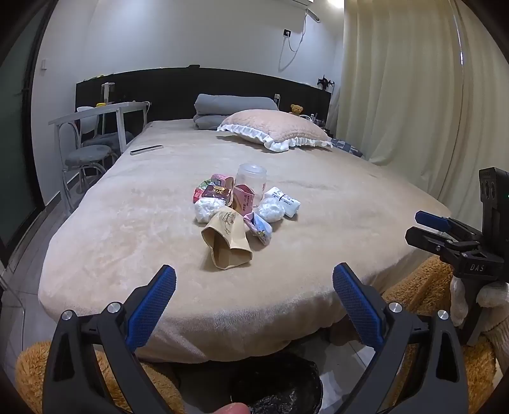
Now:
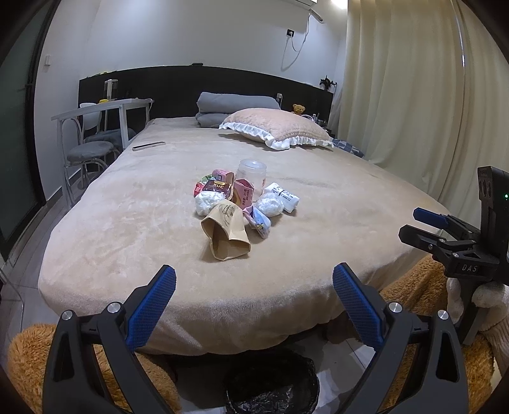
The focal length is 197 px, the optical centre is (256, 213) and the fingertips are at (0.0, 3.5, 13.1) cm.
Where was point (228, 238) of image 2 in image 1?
[229, 246]
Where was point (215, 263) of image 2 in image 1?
[217, 272]
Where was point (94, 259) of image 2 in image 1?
[94, 270]
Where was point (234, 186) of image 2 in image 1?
[234, 191]
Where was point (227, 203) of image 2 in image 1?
[227, 211]
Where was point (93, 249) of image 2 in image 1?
[92, 260]
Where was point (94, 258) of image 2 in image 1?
[94, 269]
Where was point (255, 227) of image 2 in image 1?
[256, 234]
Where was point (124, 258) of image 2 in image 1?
[125, 269]
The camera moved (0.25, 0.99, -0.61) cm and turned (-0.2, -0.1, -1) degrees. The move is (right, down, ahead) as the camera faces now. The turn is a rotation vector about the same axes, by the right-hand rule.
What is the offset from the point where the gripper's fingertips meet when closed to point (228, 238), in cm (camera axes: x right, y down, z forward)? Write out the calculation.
Match in image 1: (229, 246)
Lens distortion: small
With the camera's turn undone = (229, 246) rotated by (0.2, 0.1, 1) degrees = (229, 245)
Shift in y = 245 - 238 = 7 px, too small to triangulate
Estimated depth ≈ 26.2 cm
Right of the camera = (x - centre x) * depth / focal length = (228 - 256) * 26.2 / 197 = -3.7 cm
Down from the camera = (y - centre y) * depth / focal length = (238 - 213) * 26.2 / 197 = 3.3 cm
From the fingertips = (right, down, depth) - fingertips = (-3.7, 3.3, 26.2) - (0.0, 3.5, 13.1) = (-3.7, -0.2, 13.1) cm
Would closing now pinch that exact spot? no
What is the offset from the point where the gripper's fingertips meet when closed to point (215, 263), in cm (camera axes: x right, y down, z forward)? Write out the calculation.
Match in image 1: (217, 272)
Lens distortion: small
With the camera's turn undone = (217, 272) rotated by (0.2, 0.1, 1) degrees = (216, 271)
Shift in y = 271 - 263 = 8 px, too small to triangulate
Estimated depth ≈ 26.3 cm
Right of the camera ≈ -5.6 cm
Down from the camera ≈ 6.9 cm
From the fingertips = (right, down, depth) - fingertips = (-5.6, 6.9, 26.3) - (0.0, 3.5, 13.1) = (-5.6, 3.4, 13.2) cm
Would closing now pinch that exact spot? no
